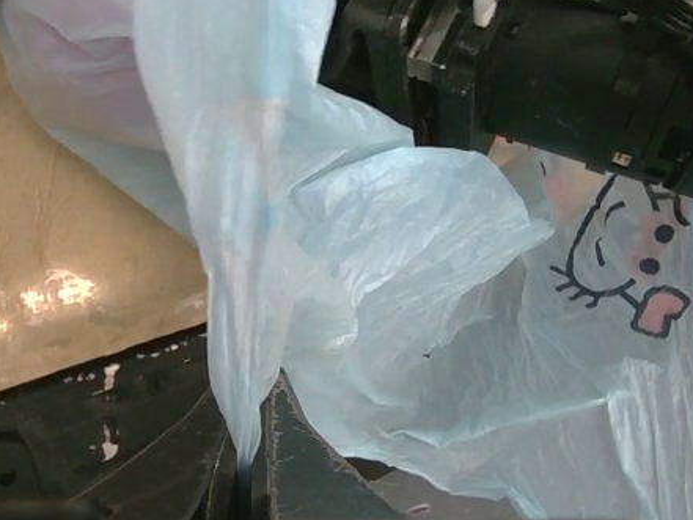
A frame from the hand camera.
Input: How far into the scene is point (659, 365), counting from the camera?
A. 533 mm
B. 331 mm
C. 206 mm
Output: C
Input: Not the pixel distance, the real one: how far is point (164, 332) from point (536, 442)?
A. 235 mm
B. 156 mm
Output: B
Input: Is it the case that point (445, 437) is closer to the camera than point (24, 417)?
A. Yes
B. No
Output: A
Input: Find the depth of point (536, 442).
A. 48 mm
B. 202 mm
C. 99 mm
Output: B
